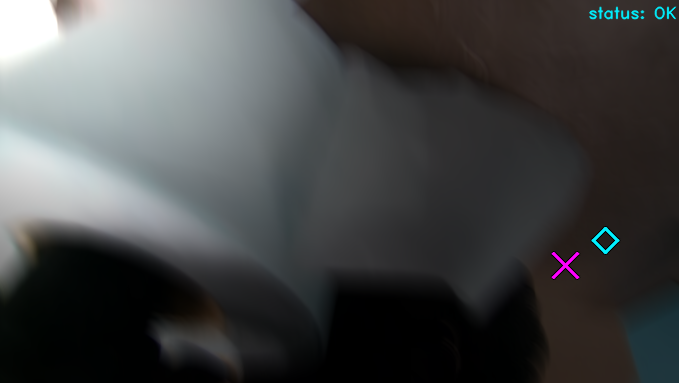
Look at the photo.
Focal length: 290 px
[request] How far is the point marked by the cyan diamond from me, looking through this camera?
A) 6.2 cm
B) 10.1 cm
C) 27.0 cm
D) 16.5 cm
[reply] B
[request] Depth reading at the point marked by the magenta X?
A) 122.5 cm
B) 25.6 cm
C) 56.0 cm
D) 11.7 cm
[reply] D
